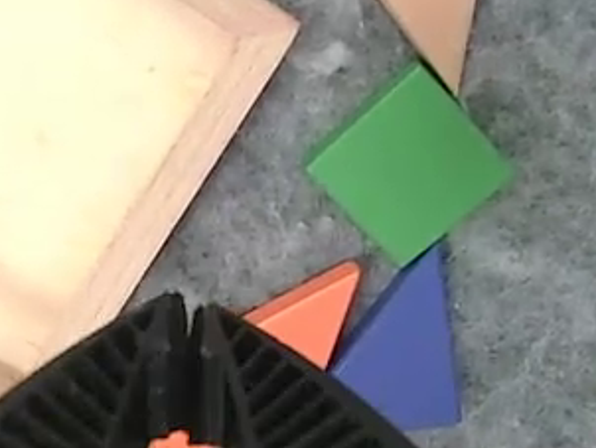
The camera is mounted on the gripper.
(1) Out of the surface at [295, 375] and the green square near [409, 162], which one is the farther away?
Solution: the green square near [409, 162]
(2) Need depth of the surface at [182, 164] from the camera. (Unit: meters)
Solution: 0.207m
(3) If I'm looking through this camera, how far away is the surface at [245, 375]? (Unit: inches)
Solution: 4.6in
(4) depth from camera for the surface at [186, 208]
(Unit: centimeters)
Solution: 22.1cm
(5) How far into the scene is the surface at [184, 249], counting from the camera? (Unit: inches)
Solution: 8.8in
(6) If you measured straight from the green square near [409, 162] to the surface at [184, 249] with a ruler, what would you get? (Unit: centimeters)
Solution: 6.0cm
